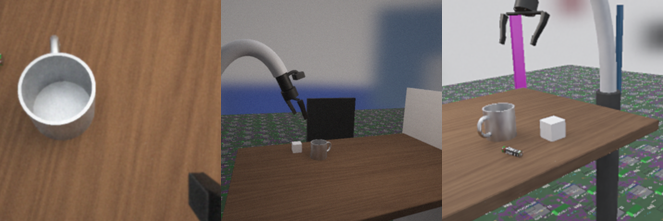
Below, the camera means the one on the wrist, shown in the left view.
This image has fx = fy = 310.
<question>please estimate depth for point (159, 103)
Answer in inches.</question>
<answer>Roughly 15.5 in from the viewpoint.</answer>
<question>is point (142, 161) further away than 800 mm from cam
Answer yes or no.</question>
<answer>no</answer>
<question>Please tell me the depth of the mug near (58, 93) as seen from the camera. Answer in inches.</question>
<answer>That's 15.2 in.</answer>
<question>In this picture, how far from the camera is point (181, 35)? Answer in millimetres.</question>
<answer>425 mm or so.</answer>
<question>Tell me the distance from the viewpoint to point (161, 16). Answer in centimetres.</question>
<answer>Depth: 43.2 cm.</answer>
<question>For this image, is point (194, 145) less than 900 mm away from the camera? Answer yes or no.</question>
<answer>yes</answer>
